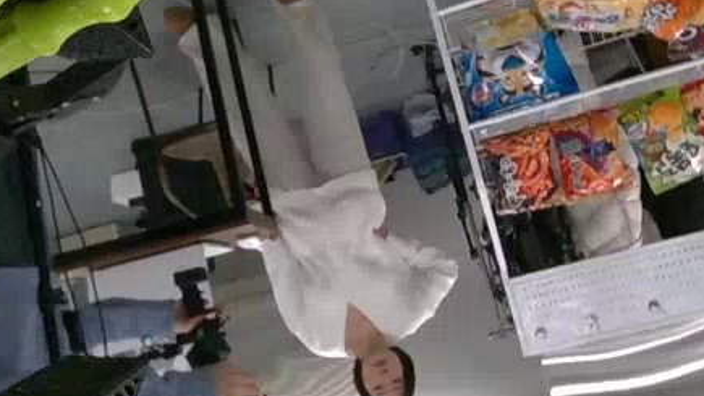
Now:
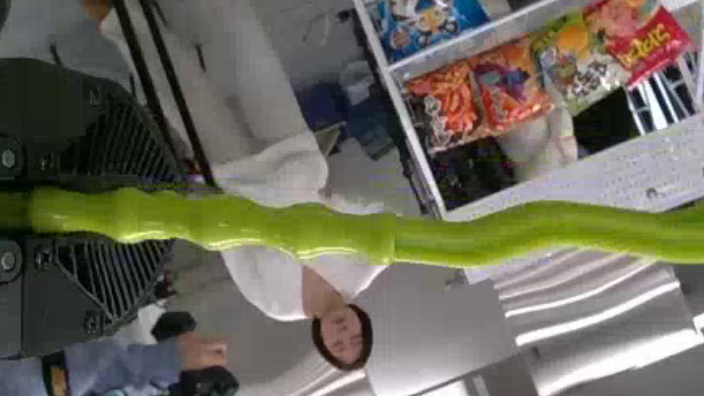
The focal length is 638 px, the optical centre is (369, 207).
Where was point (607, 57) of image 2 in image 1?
[700, 138]
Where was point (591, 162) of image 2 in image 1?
[669, 246]
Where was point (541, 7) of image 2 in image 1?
[638, 81]
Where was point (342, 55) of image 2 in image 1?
[409, 87]
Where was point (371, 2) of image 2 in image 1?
[456, 51]
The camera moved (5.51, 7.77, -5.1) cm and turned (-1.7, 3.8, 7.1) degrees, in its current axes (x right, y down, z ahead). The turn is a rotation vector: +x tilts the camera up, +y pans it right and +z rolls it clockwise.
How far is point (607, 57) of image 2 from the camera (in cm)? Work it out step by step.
Match in image 1: (700, 138)
Lens distortion: small
With the camera's turn undone = (700, 138) rotated by (1.7, -3.8, -7.1) degrees = (638, 84)
Shift in x = 638 − 607 = 31 px
Pixels from centre = 638 − 369 = 269 px
Depth = (focal length × move right − pixels from centre × move ahead) / shift = (638 × 5.51 − 269 × (-5.1)) / 31 = (3515.38 − (-1371.9)) / 31 = 4887.28 / 31 = 157.7 cm
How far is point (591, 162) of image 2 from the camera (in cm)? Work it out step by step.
Match in image 1: (669, 246)
Lens distortion: small
With the camera's turn undone = (669, 246) rotated by (1.7, -3.8, -7.1) degrees = (620, 193)
Shift in y = 193 − 162 = 31 px
Pixels from centre = 193 − 207 = -14 px
Depth = (focal length × move down − pixels from centre × move ahead) / shift = (638 × 7.77 − (-14) × (-5.1)) / 31 = (4957.26 − 71.4) / 31 = 4885.86 / 31 = 157.6 cm
